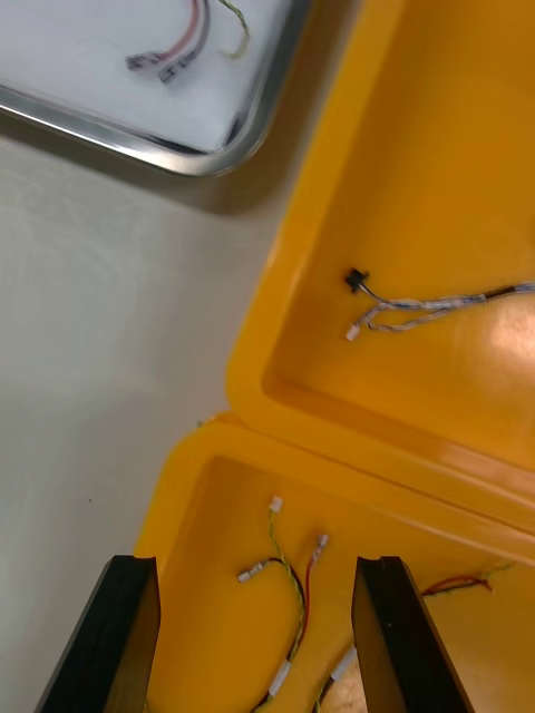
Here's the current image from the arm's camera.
In this photo, does pixel (x=135, y=203) lie less than 20 in from the point the shot was taken from?

yes

In this picture, how far from the camera is pixel (x=251, y=606)? In inches, please. A rough figure will do. Just the number.

10

How far off is pixel (x=354, y=17) from pixel (x=251, y=606)? In inches, please. A rough figure will do. Just the number.

14

Estimate the distance from the camera to pixel (x=173, y=167). In inches, please. A rough figure will do. Just the number.

9

Roughly how far is pixel (x=486, y=106) from pixel (x=173, y=167) in the actual scene? In inches, please. A rough figure will do. Just the number.

7

How far off is pixel (x=133, y=7) from pixel (x=135, y=203)? In inches, please. A rough figure will do. Just the number.

4

Could you estimate how far pixel (x=354, y=17) is from the camera? In inches, please. A rough figure will do. Just the number.

10

